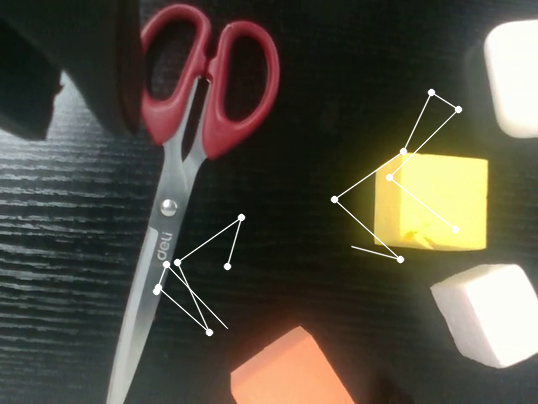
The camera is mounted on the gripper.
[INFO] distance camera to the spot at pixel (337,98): 10 inches
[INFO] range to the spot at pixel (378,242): 9 inches
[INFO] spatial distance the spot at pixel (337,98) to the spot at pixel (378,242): 3 inches
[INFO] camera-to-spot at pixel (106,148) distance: 9 inches
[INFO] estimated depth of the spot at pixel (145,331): 9 inches
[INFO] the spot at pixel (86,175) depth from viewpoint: 9 inches
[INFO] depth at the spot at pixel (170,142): 9 inches
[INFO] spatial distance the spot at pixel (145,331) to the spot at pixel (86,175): 3 inches
